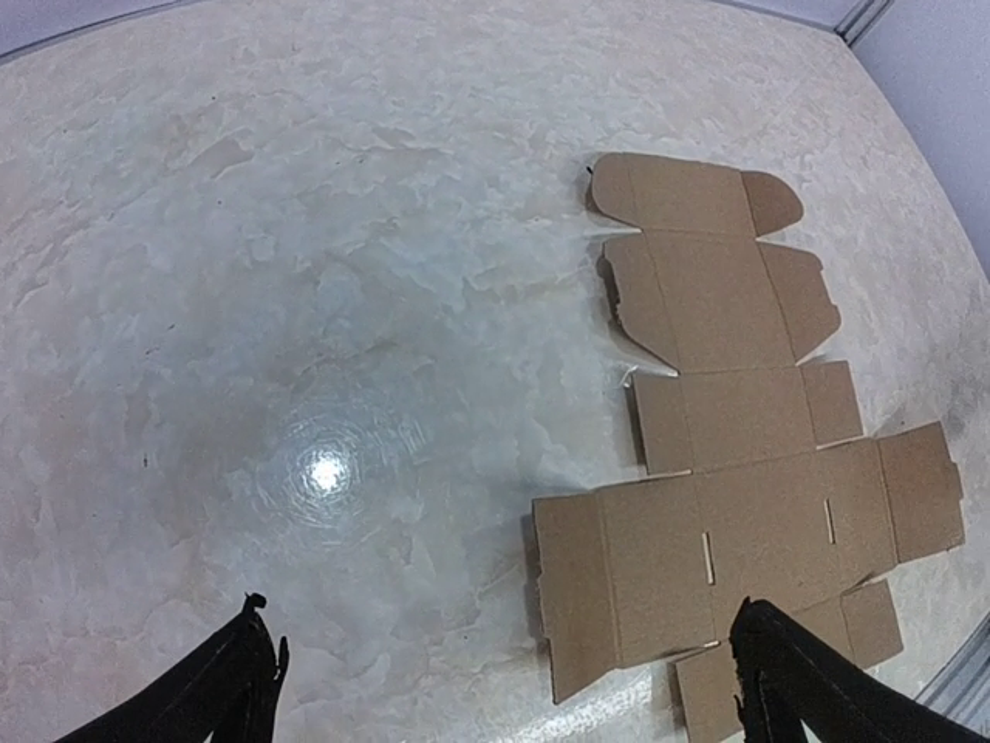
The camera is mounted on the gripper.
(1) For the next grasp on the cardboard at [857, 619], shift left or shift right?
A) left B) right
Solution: B) right
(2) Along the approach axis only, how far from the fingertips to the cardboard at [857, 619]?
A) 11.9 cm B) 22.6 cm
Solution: A) 11.9 cm
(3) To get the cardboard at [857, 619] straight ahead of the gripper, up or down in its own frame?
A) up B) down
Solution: B) down
